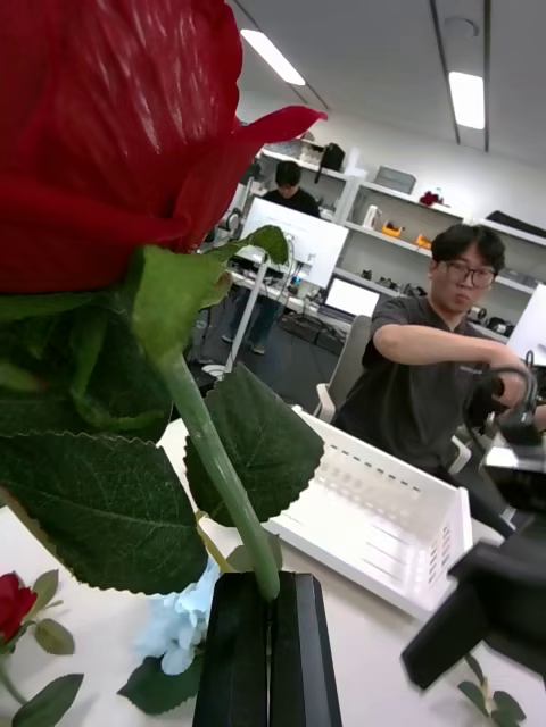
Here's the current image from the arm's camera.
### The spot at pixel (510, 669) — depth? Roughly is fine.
2 ft

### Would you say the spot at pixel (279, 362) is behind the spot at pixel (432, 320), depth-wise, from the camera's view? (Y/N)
Y

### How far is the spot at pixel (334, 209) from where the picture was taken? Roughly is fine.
16 ft

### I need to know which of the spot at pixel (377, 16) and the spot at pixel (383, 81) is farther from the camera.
the spot at pixel (383, 81)

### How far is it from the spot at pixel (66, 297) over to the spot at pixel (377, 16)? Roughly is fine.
14 ft

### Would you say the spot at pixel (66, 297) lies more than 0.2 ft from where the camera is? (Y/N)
Y

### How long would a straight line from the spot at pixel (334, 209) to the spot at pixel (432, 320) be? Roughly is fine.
13 ft

